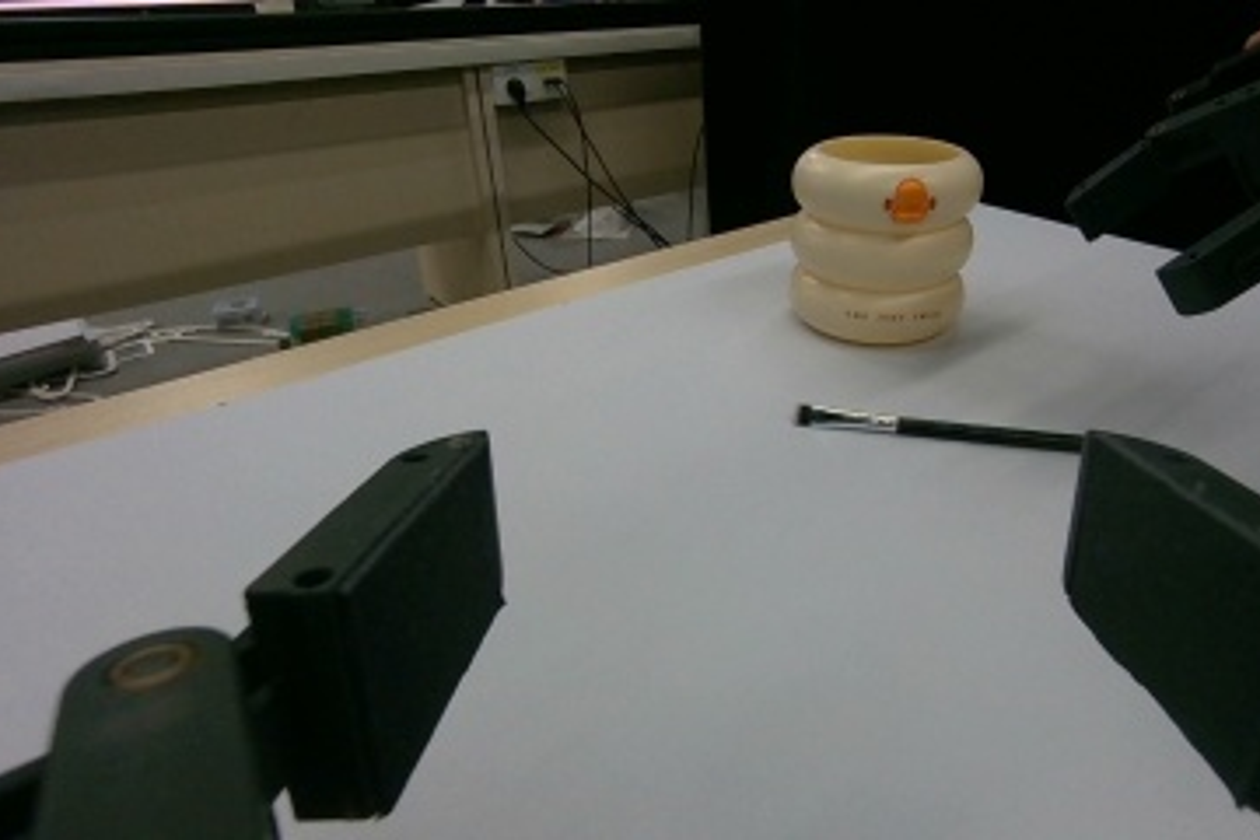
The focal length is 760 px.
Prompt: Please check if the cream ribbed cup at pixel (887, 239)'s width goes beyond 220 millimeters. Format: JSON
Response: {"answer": false}

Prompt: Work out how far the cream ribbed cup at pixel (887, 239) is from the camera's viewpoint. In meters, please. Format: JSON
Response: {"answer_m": 0.397}

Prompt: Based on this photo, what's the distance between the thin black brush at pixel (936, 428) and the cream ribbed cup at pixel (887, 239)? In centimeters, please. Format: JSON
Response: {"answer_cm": 10.8}

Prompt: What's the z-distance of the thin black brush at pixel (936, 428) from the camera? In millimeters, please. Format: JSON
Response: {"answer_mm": 354}

